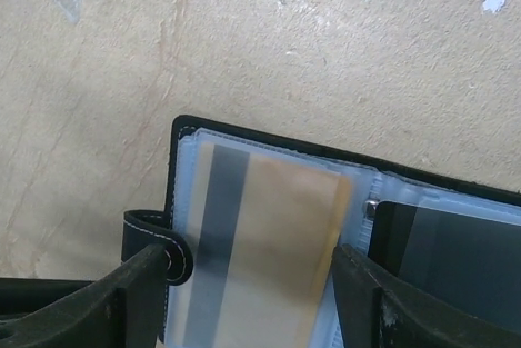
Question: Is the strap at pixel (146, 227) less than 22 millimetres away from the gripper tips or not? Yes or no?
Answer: No

